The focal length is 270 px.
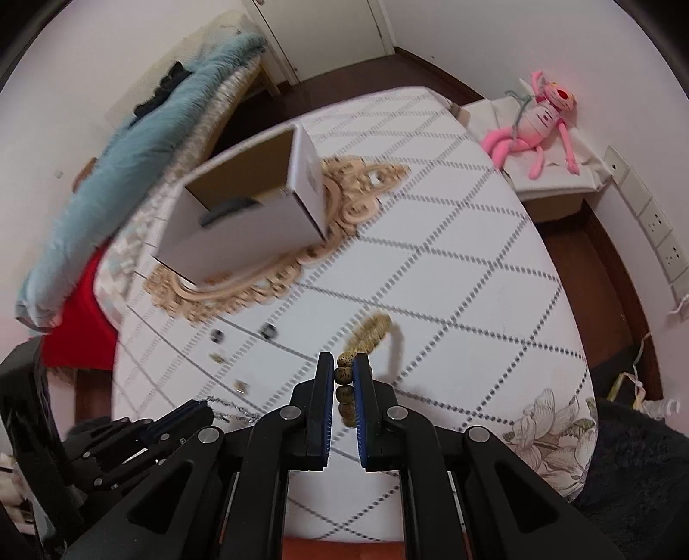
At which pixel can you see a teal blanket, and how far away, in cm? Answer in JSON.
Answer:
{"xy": [142, 163], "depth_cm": 44.0}

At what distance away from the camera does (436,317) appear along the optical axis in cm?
18.4

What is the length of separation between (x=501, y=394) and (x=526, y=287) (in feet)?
0.271

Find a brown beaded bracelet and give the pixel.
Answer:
(372, 329)

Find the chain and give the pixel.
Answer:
(228, 407)

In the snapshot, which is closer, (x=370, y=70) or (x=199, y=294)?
(x=199, y=294)

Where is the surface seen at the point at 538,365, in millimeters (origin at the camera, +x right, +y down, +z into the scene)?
(136, 51, 143)

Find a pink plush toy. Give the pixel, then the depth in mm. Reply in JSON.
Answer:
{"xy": [538, 125], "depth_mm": 448}

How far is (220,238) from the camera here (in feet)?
0.725

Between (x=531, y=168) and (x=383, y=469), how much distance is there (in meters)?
0.706

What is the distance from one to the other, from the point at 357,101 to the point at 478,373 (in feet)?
1.417

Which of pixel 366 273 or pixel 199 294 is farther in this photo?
pixel 199 294

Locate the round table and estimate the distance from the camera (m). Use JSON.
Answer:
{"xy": [452, 267], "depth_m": 0.195}

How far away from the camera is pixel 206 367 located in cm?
23.3

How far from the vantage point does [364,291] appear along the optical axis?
0.695 ft

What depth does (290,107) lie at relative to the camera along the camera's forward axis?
1452mm

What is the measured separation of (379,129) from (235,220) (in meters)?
0.232

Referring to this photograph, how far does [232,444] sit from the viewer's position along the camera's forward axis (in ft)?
0.207

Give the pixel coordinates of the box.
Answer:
(224, 211)

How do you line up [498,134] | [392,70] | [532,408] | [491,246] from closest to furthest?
[532,408]
[491,246]
[498,134]
[392,70]

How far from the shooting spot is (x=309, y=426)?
0.234 feet

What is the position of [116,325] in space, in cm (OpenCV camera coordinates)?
(-44.7, 6.4, 38.1)

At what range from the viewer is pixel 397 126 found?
11.67 inches
